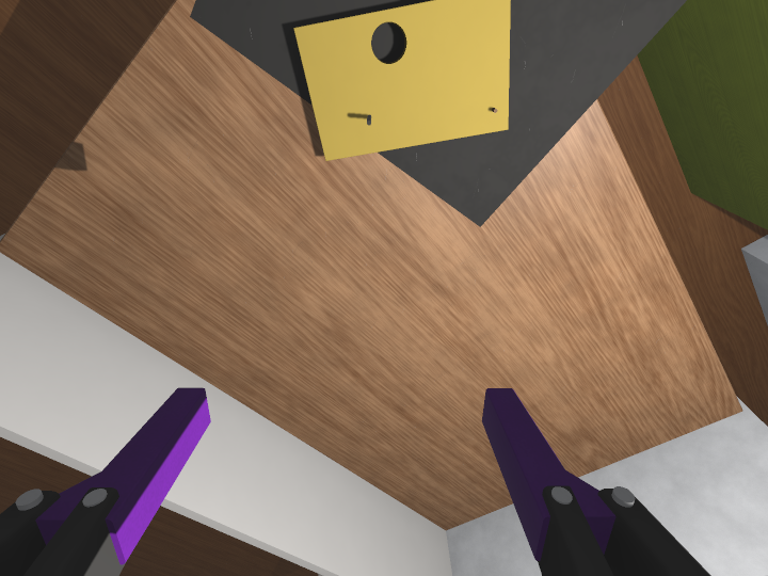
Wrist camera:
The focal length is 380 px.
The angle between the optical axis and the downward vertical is 33 degrees.
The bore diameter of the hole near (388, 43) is 3.6 cm.
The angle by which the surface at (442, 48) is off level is 0 degrees.
